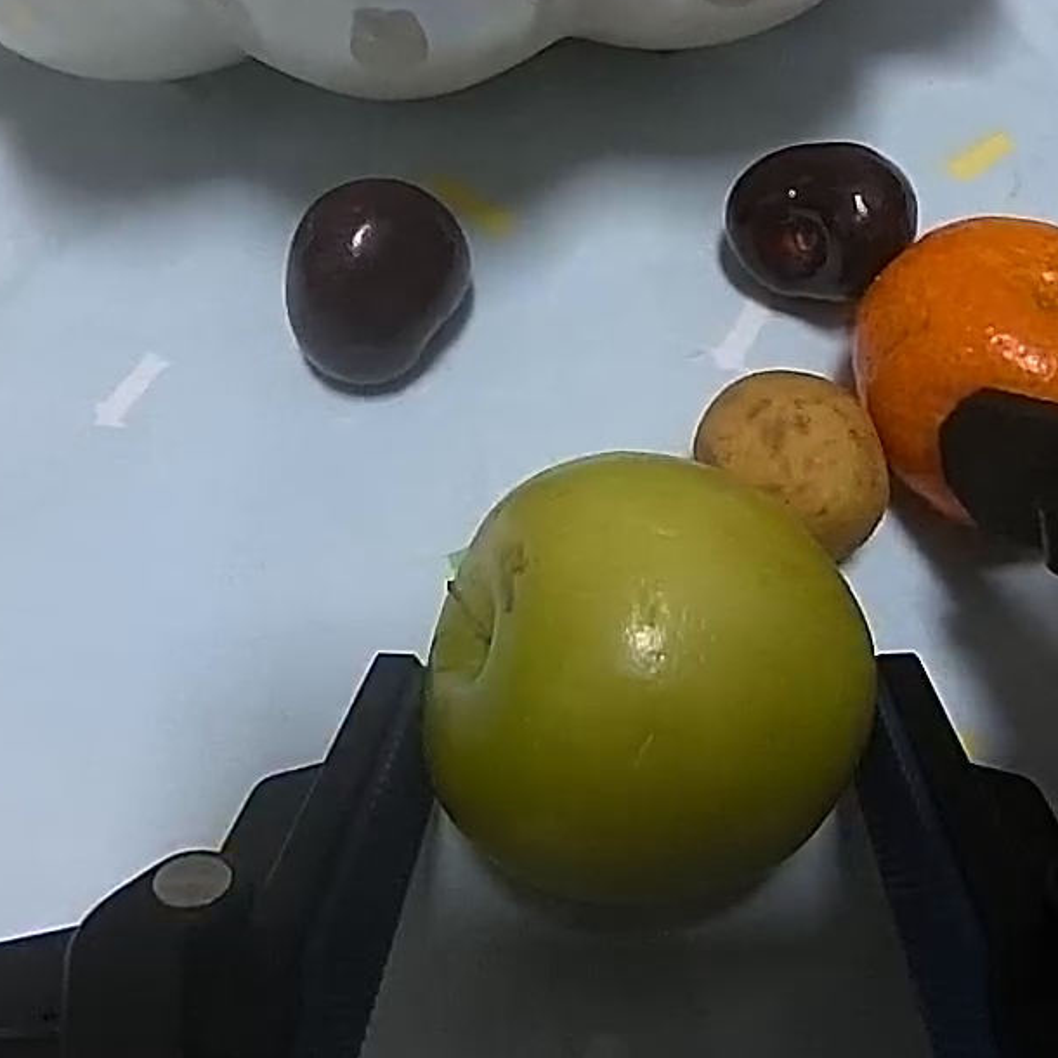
To reach the green apple seen at [651, 682] in this image, which way should the small olive-coloured fruit seen at [795, 439] go vertically?
down
Looking at the gripper camera image, is the green apple seen at [651, 682] wider than 6 cm? Reply YES or NO.
NO
Is the green apple seen at [651, 682] farther from the camera or closer to it than the small olive-coloured fruit seen at [795, 439]?
closer
